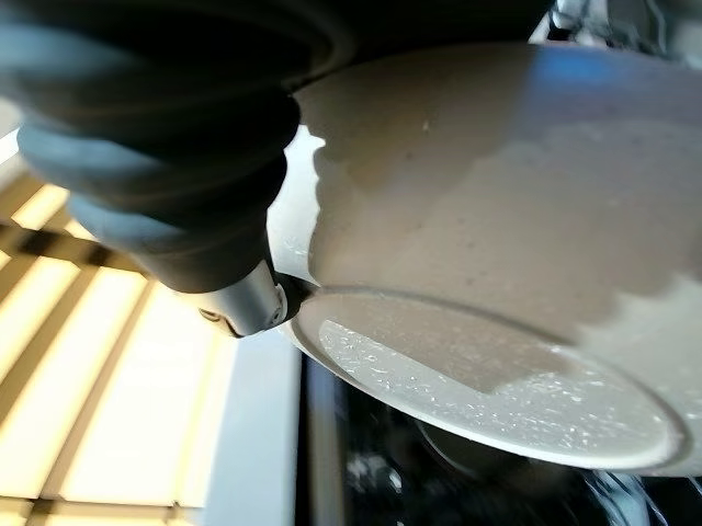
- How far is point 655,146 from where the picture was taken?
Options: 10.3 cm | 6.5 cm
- 6.5 cm
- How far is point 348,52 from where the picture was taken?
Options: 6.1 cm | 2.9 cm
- 6.1 cm
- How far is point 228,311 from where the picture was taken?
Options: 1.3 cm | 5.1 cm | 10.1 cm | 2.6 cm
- 10.1 cm
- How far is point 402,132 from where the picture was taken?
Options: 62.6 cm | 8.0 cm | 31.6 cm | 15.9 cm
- 8.0 cm
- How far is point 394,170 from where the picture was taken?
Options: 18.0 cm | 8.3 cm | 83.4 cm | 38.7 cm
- 8.3 cm
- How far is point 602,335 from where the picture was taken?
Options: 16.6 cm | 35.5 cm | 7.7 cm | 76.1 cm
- 7.7 cm
